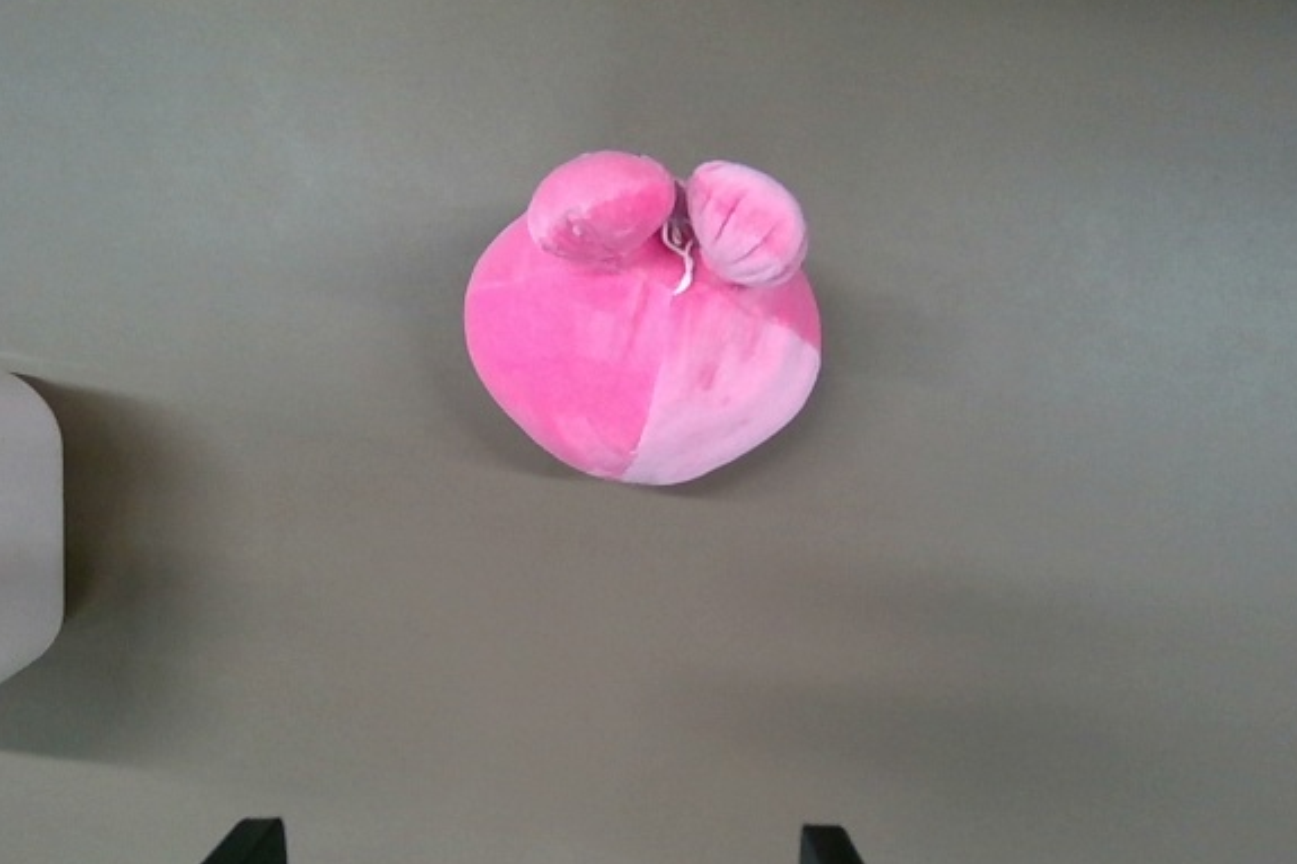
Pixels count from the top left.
Query: Could you tell me the width of the toy in cm?
Result: 17.4
